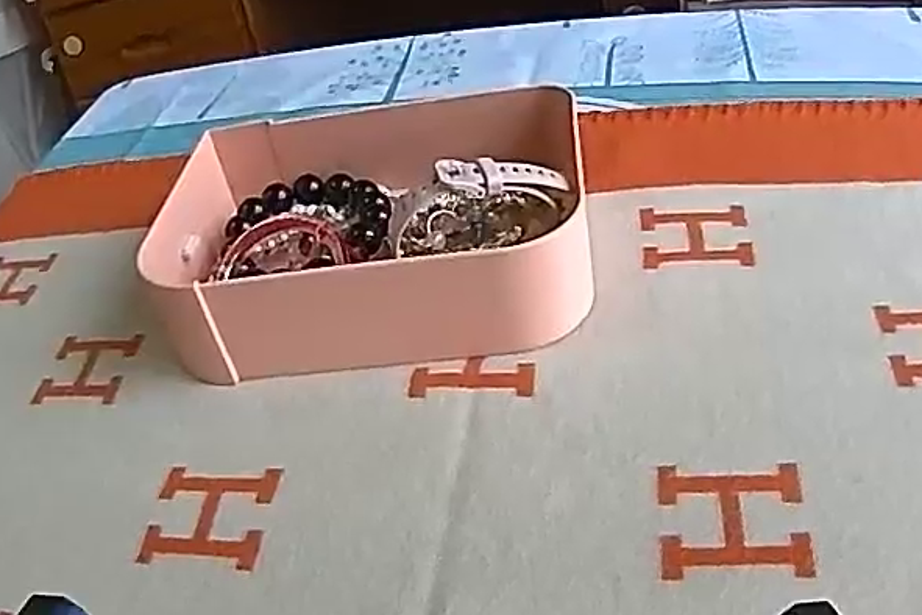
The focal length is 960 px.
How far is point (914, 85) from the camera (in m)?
0.454
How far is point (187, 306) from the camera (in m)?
0.352
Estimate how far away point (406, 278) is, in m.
0.336
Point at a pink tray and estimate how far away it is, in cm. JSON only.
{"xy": [462, 305], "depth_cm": 34.2}
